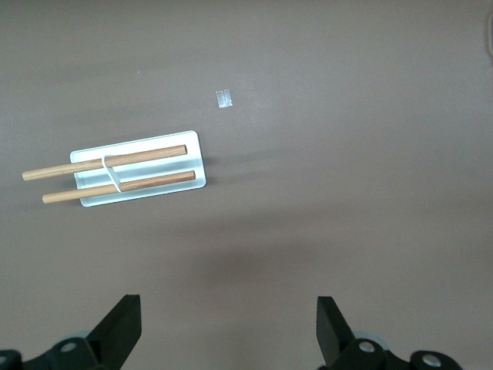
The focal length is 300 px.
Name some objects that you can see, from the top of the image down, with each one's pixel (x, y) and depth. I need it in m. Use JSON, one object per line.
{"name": "clear tape piece", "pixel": [224, 100], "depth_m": 0.543}
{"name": "wooden stick", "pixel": [180, 149], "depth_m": 0.424}
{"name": "white rectangular tray", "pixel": [192, 160], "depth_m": 0.552}
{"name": "white plastic clip", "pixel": [112, 173], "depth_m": 0.445}
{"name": "wooden stick", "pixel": [160, 180], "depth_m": 0.455}

